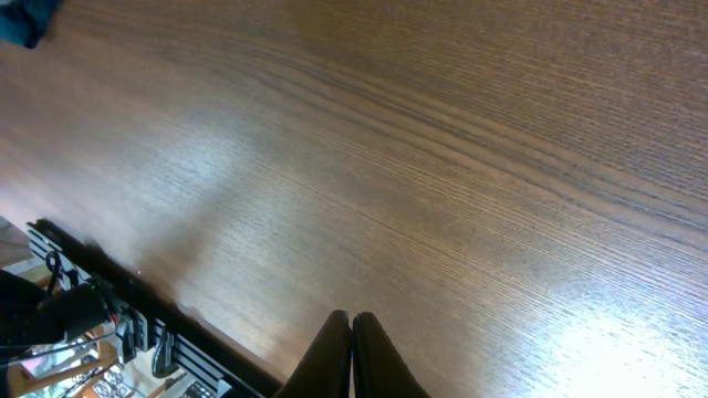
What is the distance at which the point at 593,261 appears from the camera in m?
0.23

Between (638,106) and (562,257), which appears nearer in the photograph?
(638,106)

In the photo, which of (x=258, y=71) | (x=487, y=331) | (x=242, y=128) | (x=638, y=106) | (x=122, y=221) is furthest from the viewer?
(x=122, y=221)

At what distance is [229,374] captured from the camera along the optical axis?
0.43 m

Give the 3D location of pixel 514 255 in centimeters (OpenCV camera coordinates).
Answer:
(11.4, 4.0, 24.9)

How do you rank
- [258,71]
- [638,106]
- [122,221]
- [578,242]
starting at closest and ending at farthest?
[638,106]
[578,242]
[258,71]
[122,221]

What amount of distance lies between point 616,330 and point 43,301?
595mm

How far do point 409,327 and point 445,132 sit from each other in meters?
0.17

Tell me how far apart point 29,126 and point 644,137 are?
0.71 meters

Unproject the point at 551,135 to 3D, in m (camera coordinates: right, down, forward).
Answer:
(0.123, -0.038, 0.219)

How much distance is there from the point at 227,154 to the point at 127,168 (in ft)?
0.56

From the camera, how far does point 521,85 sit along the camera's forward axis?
0.22 m

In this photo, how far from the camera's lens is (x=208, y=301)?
16.99 inches

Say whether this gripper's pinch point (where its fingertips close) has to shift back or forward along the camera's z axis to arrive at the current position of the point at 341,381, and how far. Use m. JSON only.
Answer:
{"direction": "back", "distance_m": 0.032}

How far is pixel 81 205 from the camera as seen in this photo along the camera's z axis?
509 millimetres

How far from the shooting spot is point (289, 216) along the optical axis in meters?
0.33

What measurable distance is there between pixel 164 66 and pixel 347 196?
23.2 cm

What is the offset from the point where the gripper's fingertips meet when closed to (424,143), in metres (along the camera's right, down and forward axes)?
(0.053, -0.074, 0.162)

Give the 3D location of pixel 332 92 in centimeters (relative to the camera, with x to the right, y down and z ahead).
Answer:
(-1.4, -8.2, 27.9)

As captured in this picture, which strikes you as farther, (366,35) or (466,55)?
(366,35)

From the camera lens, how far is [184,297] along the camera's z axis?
0.45 meters

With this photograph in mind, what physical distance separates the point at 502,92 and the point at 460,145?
0.04 m

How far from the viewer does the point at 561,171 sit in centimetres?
22.2

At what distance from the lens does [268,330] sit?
15.55 inches

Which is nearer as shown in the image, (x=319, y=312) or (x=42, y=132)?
(x=319, y=312)

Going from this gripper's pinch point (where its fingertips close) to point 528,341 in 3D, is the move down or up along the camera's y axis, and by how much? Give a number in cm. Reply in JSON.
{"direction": "down", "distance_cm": 7.0}

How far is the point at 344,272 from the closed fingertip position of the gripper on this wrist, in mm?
230
